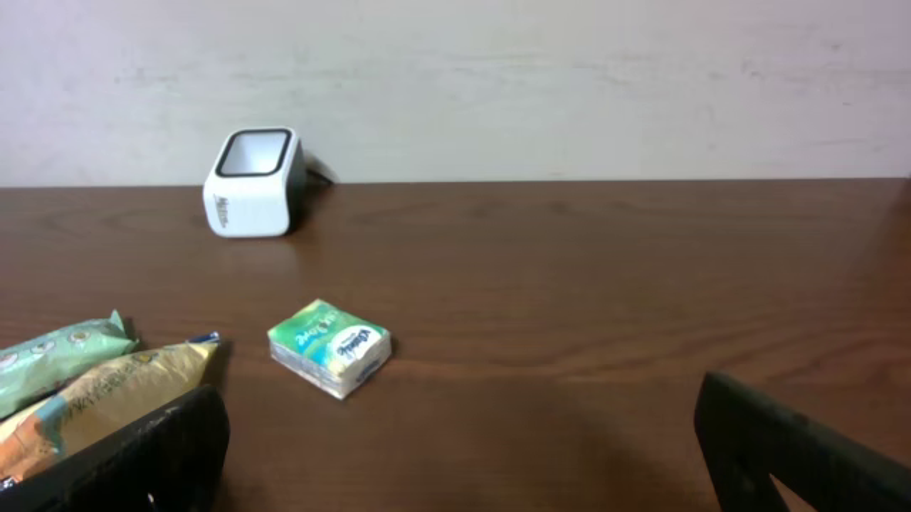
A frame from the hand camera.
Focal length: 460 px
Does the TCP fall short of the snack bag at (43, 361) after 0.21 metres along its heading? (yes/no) no
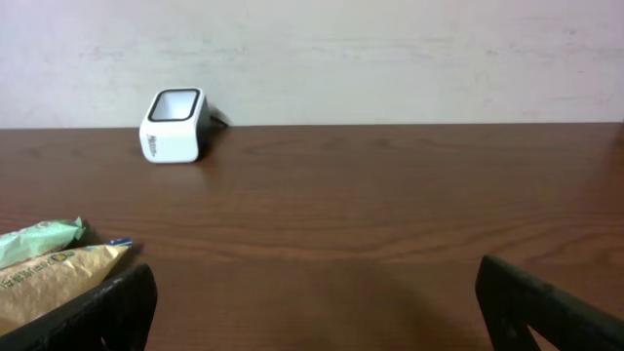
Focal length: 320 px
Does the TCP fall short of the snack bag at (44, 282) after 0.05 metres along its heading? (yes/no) yes
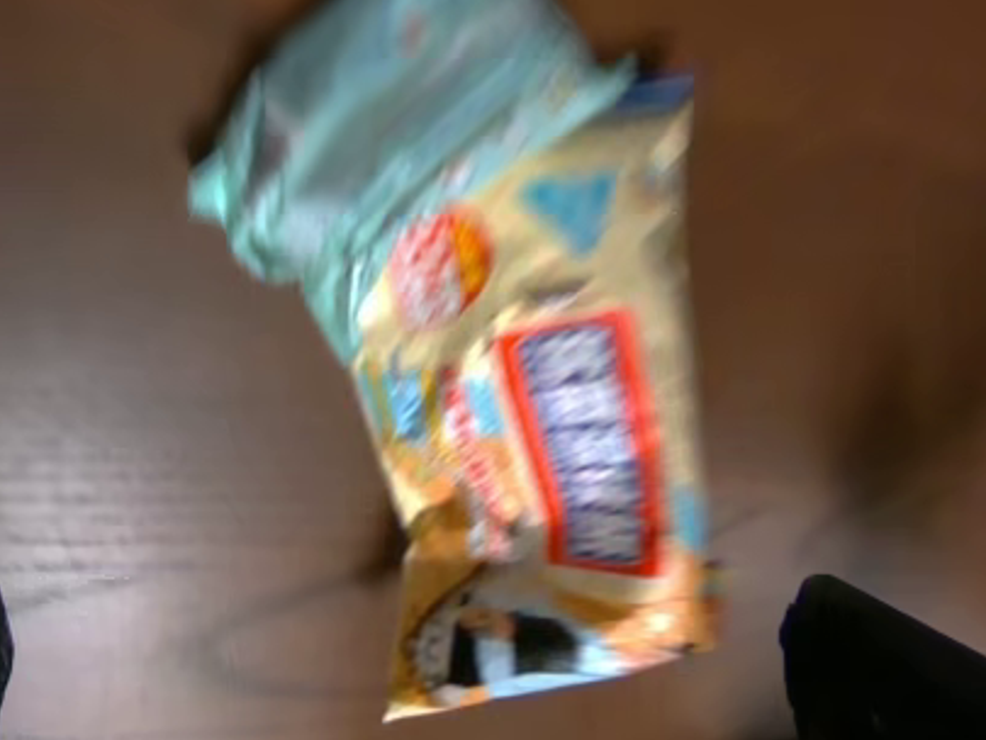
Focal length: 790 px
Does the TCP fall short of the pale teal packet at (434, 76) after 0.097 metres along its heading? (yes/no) yes
